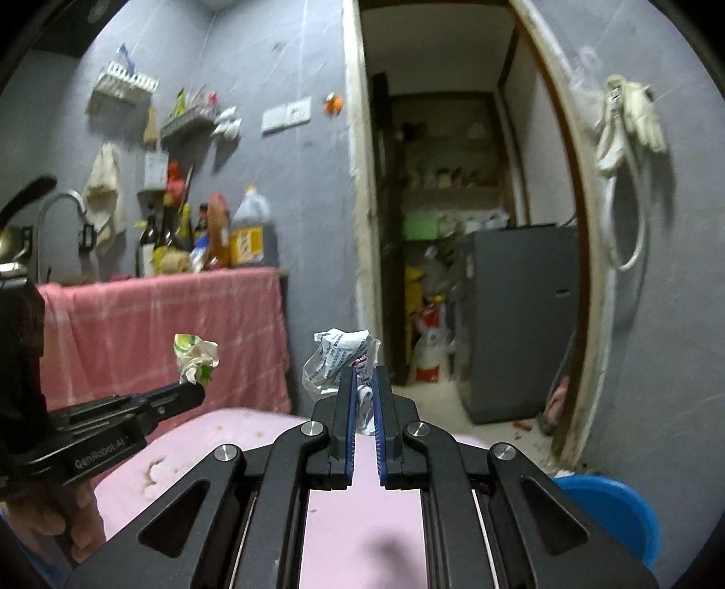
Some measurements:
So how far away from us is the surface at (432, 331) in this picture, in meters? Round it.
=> 1.61 m
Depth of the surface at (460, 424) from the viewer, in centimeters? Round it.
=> 114 cm
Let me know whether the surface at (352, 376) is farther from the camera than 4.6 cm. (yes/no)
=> yes
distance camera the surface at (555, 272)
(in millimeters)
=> 933 mm
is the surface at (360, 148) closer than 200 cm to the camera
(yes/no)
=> yes
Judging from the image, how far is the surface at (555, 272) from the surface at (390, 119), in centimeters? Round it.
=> 128 cm
